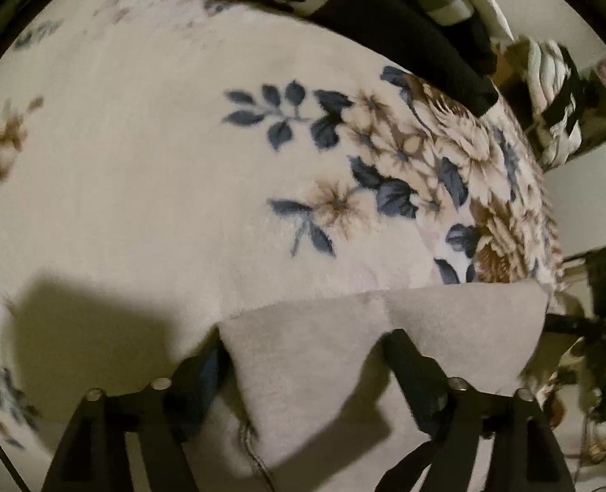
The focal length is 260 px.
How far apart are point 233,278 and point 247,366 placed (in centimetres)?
3.5

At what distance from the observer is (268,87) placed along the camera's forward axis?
12.8cm

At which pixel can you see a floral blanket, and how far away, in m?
(138, 167), 0.091 m

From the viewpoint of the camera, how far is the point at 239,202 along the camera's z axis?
4.12 inches

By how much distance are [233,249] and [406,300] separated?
0.084 metres

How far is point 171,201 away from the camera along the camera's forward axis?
9.4 cm

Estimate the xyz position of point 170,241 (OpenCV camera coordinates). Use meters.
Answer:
(-0.052, -0.003, 0.091)

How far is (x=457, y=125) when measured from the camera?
212mm

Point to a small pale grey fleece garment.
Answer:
(451,326)

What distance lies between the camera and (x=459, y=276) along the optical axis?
142 millimetres

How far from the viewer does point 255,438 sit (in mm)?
76

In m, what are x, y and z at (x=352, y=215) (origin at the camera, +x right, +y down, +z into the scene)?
(0.024, -0.015, 0.123)

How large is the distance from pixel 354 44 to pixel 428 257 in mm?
212

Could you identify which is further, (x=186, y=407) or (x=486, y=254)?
(x=486, y=254)

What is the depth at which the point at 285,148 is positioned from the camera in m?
0.120

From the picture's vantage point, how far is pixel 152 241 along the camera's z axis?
88 millimetres

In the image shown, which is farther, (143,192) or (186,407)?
(143,192)

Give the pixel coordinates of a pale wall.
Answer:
(589, 200)

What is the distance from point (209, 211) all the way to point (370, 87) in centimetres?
15.6

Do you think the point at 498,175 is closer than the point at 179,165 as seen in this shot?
No
